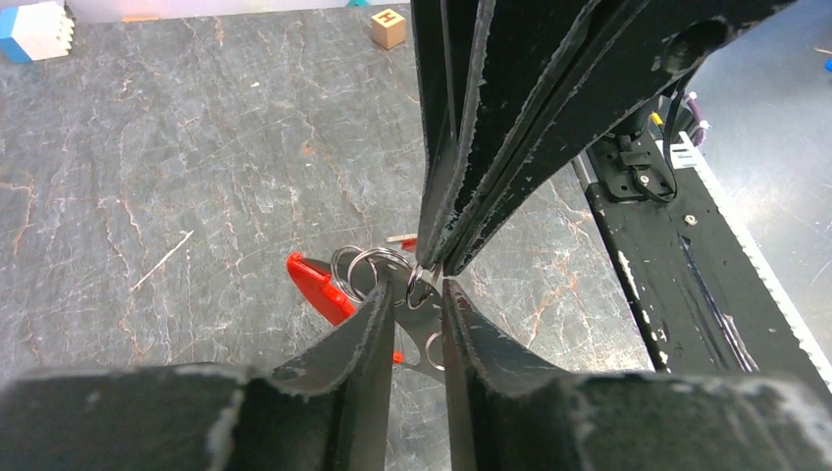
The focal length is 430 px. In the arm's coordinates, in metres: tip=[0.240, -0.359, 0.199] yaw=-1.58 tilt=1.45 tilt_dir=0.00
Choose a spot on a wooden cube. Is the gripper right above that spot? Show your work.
Wooden cube: at (388, 27)
Spot straight below the gripper: (428, 402)
Error right in the picture ≈ -0.044 m
Error up in the picture ≈ 0.419 m
Picture right, in the arm's axes = (cos(yaw), sin(yaw)) = (cos(-1.58), sin(-1.58)) = (-0.009, -1.000)
Picture up, in the arm's axes = (-sin(yaw), cos(yaw)) = (1.000, -0.009)
Move = error right * picture right + error up * picture up = -0.044 * (-0.009, -1.000) + 0.419 * (1.000, -0.009) = (0.419, 0.040) m
New position = tip + move = (0.240, -0.359) + (0.419, 0.040) = (0.659, -0.319) m
Length of the move = sqrt(0.419^2 + 0.040^2) = 0.421 m
Lined up (within 0.02 m)? 0.421 >= 0.02, so no
